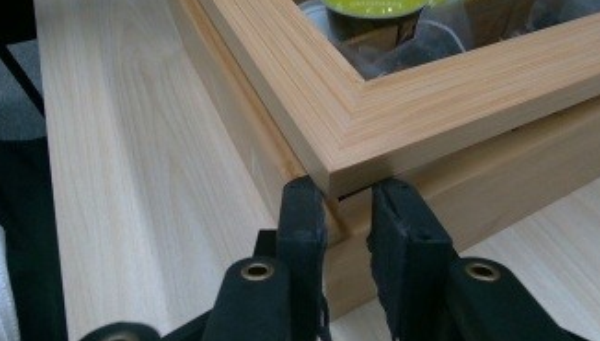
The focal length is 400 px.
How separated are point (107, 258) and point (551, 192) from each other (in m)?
0.219

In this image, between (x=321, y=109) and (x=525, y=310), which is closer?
(x=525, y=310)

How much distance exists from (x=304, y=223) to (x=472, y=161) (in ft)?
0.208

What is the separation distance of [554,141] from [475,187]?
0.107 ft

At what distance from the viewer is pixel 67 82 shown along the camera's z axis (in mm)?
288

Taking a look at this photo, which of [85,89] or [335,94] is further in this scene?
[85,89]

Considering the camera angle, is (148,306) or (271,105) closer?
(271,105)

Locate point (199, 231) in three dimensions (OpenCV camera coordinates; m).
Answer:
(-0.052, 0.031, 0.207)

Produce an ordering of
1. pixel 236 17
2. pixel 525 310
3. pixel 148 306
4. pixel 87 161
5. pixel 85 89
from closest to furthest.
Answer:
pixel 525 310
pixel 236 17
pixel 148 306
pixel 87 161
pixel 85 89

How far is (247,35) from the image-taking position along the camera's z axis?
0.421 feet

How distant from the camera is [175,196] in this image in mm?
222

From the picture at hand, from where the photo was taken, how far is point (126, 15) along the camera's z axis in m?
0.335

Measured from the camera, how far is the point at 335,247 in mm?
97

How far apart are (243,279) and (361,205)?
0.042 metres

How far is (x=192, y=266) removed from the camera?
196 mm

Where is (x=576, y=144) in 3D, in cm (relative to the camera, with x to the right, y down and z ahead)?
(10.6, -1.0, 15.0)

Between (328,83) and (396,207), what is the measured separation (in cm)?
3.9

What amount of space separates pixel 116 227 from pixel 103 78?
0.425 feet

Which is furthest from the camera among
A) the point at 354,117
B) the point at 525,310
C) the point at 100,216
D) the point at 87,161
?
the point at 87,161

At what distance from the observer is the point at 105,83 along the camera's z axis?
28.5 cm

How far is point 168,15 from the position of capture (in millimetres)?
329

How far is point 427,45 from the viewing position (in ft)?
0.531

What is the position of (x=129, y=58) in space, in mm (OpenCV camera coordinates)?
(-125, -83, 300)
